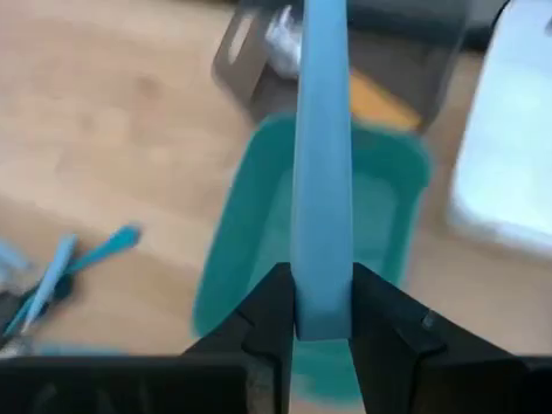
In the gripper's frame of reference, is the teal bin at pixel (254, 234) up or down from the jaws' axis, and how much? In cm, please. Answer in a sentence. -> Go 9 cm down.
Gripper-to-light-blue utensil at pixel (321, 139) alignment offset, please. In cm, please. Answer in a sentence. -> Slide 0 cm right and 4 cm up.
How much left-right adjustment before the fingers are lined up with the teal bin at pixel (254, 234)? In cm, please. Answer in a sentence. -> My estimate is 4 cm left.
